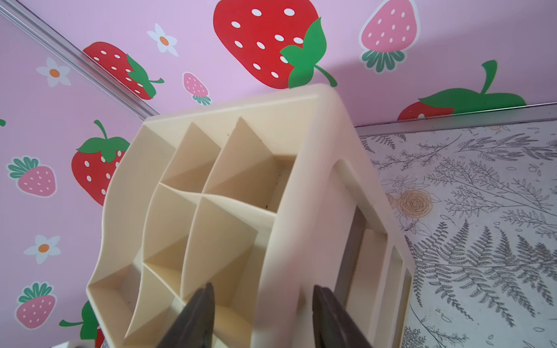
Using depth, how far is the spot at (x=438, y=295) from the spot at (x=272, y=124) (centimeters)? Answer in a sentence. Answer: The spot at (x=272, y=124) lies at a distance from the spot at (x=438, y=295) of about 27.8 cm.
What is the distance between the camera and the spot at (x=32, y=48) (centimeters)? Answer in a sentence. Answer: The spot at (x=32, y=48) lies at roughly 47.6 cm from the camera.
Looking at this photo, what's the depth of the spot at (x=438, y=295) (centimeters)? Answer in a sentence. Answer: Along the camera's viewing axis, the spot at (x=438, y=295) is 27.1 cm out.
how far the spot at (x=474, y=170) from the spot at (x=456, y=223)
Use centimeters. Answer in a sentence. Answer: The vector from the spot at (x=474, y=170) to the spot at (x=456, y=223) has a length of 7.2 cm.
Taking depth into account, what's the distance between the spot at (x=391, y=5) and the spot at (x=146, y=264) (centimeters)? Answer in a sentence. Answer: The straight-line distance between the spot at (x=391, y=5) and the spot at (x=146, y=264) is 36.0 cm.
Depth comparison between the spot at (x=474, y=170) and the spot at (x=272, y=124): which is farther? Answer in a sentence. Answer: In this photo, of the spot at (x=474, y=170) and the spot at (x=272, y=124), the more distant one is the spot at (x=474, y=170).
